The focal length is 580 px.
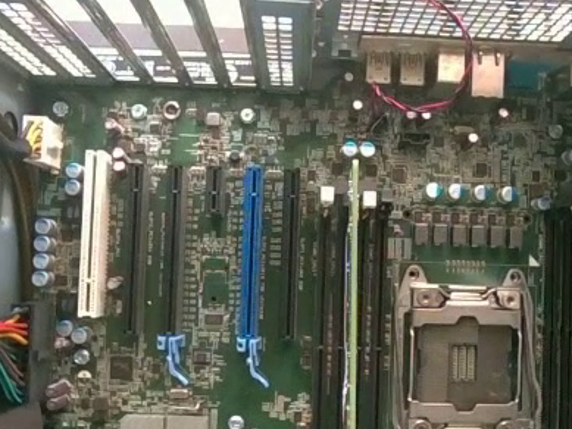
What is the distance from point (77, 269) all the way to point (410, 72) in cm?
20.6

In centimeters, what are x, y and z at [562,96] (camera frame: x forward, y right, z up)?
(31.9, 15.5, 6.6)

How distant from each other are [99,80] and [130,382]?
0.531 feet

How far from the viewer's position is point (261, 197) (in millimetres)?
311

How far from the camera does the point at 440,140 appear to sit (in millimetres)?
320

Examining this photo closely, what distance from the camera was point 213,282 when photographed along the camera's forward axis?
1.028 feet

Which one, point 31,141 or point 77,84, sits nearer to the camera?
point 31,141

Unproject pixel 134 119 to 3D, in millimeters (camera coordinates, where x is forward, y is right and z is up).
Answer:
(324, -82, 51)

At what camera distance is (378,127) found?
12.51 inches

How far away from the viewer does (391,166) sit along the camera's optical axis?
319mm

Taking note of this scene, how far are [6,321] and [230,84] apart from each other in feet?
0.53

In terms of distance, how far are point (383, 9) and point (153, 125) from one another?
0.14 m

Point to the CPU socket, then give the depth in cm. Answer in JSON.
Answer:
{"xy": [465, 360], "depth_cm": 30.4}

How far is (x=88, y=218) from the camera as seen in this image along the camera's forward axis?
0.30m

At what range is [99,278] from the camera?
0.994 feet

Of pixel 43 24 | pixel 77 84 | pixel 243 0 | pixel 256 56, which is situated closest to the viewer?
pixel 243 0

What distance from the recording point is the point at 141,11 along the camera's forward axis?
234 millimetres

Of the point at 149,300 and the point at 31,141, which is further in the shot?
the point at 149,300

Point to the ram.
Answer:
[355, 322]
